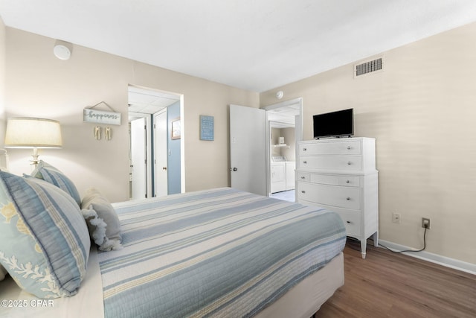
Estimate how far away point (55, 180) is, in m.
1.118
